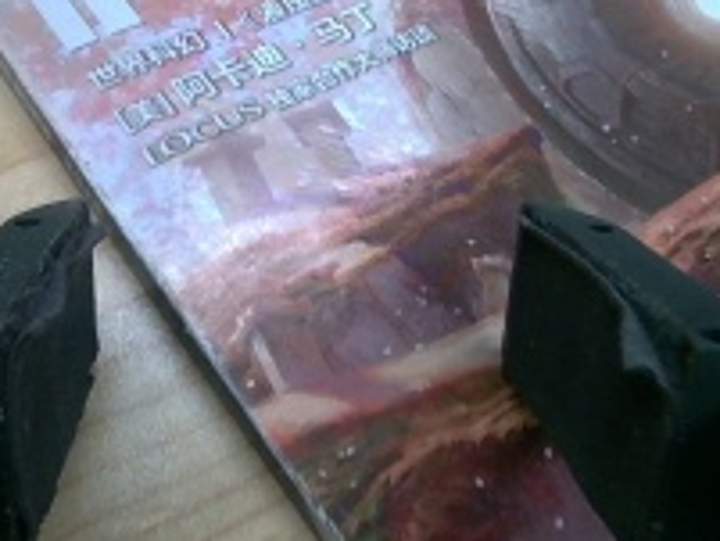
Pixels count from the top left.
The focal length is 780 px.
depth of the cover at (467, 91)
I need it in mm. About 131 mm.
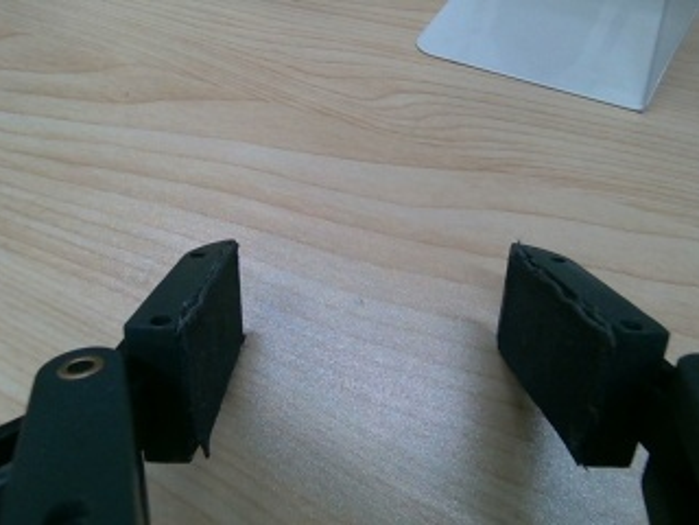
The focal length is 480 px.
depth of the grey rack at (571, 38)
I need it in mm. About 189 mm.
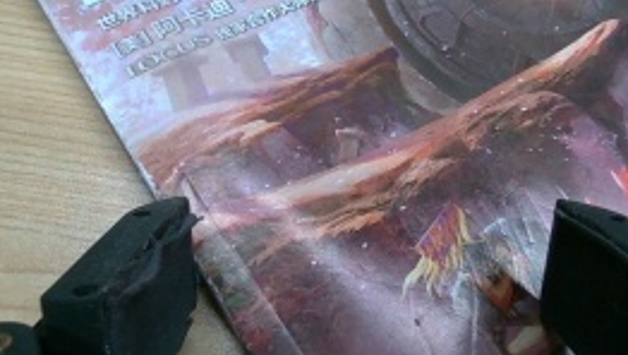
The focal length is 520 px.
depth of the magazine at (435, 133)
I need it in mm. About 112 mm.
